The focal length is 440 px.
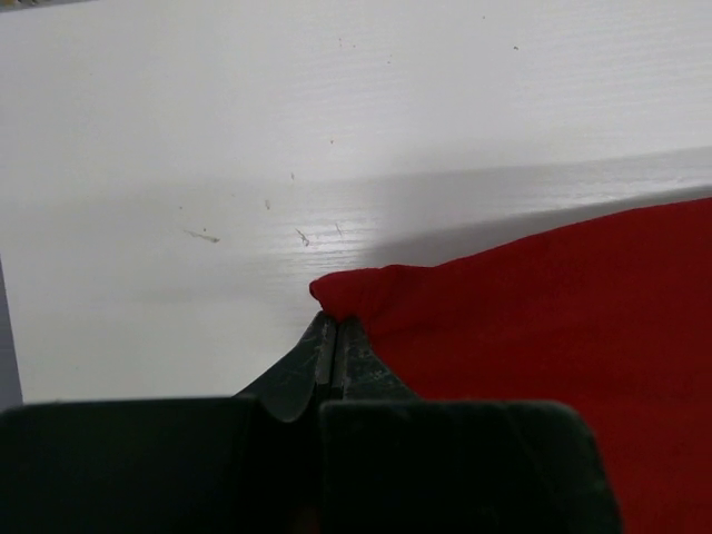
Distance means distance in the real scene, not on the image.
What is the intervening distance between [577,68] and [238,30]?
173mm

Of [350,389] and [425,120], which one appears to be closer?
[350,389]

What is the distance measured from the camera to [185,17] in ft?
0.747

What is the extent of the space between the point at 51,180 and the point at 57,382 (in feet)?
0.386

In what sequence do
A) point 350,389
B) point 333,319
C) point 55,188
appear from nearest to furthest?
point 350,389
point 333,319
point 55,188

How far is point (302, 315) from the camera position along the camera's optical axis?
0.776 ft

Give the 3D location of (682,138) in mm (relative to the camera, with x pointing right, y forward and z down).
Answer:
(158, 210, -66)

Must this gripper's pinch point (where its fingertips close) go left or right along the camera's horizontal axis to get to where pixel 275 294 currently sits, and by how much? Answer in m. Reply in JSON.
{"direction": "left", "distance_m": 0.040}

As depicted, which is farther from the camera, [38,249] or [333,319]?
[38,249]

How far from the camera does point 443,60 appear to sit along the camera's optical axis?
8.56 inches

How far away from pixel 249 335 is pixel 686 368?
0.727 ft

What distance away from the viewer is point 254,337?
0.788 feet

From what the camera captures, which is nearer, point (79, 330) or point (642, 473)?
point (642, 473)

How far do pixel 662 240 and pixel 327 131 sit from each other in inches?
6.80

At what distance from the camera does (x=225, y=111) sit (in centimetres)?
23.0

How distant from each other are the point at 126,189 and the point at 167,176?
25 mm

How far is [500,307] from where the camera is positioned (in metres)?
0.214

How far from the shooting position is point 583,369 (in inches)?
8.36

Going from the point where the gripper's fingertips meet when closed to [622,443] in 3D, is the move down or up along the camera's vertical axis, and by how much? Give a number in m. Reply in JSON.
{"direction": "down", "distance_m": 0.068}

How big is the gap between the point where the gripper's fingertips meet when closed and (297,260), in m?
0.092

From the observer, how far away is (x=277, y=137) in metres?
0.229

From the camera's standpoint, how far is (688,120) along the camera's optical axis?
20.9 centimetres

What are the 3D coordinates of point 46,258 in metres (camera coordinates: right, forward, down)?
(-0.180, 0.248, -0.008)

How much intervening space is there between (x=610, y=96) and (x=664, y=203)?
0.059 metres

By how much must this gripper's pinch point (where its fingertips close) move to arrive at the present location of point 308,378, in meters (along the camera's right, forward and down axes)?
(-0.004, -0.061, 0.005)

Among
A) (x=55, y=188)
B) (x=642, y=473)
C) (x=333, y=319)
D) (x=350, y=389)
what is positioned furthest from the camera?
(x=55, y=188)

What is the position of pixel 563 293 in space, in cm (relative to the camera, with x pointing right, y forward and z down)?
(10.0, 21.1, 1.0)
